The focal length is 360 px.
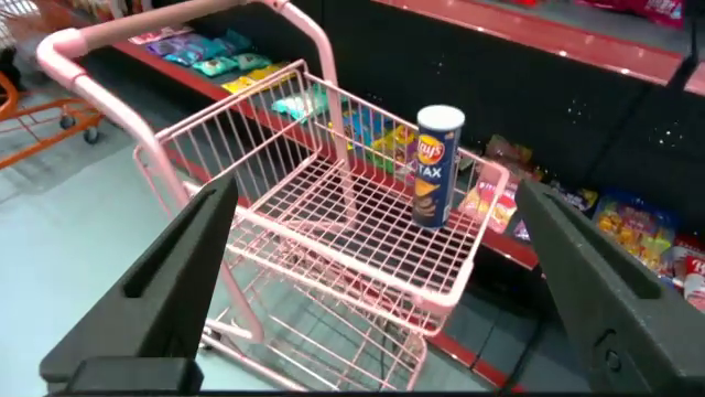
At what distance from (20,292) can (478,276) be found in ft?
5.01

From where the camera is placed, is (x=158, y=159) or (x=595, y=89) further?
(x=595, y=89)

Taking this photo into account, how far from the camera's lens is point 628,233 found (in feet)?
2.51

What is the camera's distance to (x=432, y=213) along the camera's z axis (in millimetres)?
618

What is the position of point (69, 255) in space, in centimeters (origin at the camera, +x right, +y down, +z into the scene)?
(-105.9, 17.7, 128.8)

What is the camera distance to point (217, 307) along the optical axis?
1.12 metres

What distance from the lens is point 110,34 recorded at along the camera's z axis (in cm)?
45.1

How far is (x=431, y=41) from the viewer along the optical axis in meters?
0.94

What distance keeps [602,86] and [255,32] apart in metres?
1.11

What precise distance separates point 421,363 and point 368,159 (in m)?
0.57

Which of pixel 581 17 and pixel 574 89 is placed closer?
pixel 581 17

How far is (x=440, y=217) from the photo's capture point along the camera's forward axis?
24.38 inches

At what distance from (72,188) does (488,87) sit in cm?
171.4

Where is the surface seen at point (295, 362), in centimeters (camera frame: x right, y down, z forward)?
(-17.8, 44.9, 102.3)

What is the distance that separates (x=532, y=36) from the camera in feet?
1.79

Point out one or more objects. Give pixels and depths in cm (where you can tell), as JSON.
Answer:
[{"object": "cart", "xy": [364, 280]}, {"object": "can", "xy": [436, 165], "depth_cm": 54.9}]

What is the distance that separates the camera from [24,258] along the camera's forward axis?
126.8 centimetres

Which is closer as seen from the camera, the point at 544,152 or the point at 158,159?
the point at 158,159
